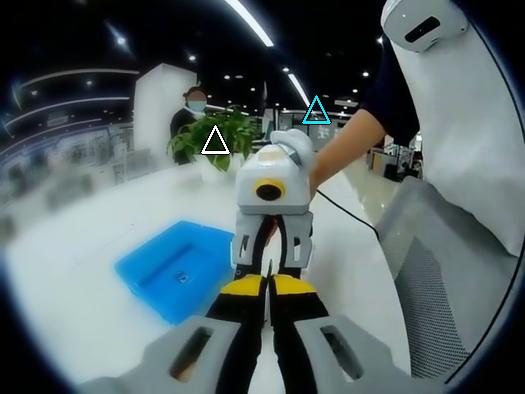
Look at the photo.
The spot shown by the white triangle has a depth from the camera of 63.0 centimeters.
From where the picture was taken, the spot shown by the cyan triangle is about 504.5 centimeters away.
